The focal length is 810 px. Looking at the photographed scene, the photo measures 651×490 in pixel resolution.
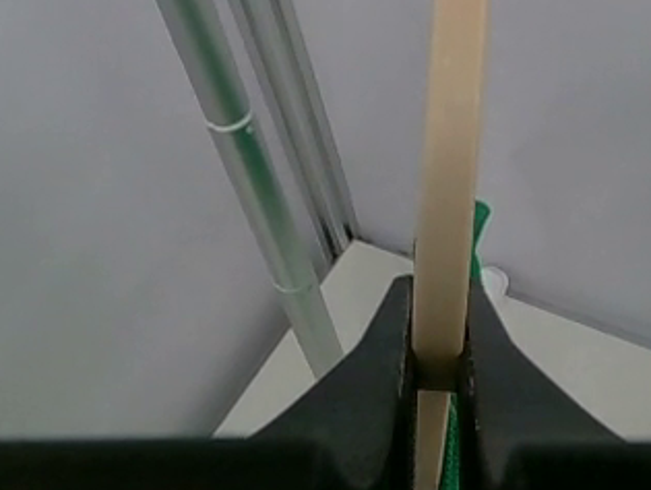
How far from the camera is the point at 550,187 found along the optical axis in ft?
1.884

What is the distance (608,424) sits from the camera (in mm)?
617

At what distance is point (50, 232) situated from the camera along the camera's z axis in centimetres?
51.0

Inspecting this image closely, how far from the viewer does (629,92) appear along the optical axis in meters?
0.465

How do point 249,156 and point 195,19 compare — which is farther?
point 249,156

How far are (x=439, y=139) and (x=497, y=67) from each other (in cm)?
43.9

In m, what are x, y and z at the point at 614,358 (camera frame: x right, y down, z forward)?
(0.239, 0.095, 0.649)

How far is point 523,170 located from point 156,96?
0.854 ft

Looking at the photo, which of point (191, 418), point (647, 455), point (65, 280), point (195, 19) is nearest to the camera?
point (647, 455)

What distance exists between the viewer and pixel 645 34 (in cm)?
42.6

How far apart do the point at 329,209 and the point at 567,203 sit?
0.238 metres

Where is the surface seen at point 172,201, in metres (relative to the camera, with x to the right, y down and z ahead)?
(-0.106, -0.032, 0.593)

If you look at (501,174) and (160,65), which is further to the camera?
(501,174)

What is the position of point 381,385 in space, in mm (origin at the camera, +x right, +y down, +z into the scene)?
(7, 16, 94)

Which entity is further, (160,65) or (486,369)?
(160,65)

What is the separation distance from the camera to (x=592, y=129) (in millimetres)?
506

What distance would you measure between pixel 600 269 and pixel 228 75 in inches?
15.51

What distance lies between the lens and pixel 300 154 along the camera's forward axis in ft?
2.244

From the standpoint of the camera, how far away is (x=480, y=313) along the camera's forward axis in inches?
4.73

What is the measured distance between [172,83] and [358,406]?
1.617 ft

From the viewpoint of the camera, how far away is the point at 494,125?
1.828 ft

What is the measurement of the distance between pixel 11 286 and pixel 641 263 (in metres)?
0.425

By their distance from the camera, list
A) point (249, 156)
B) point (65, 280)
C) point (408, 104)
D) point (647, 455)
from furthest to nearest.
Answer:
point (408, 104), point (65, 280), point (249, 156), point (647, 455)
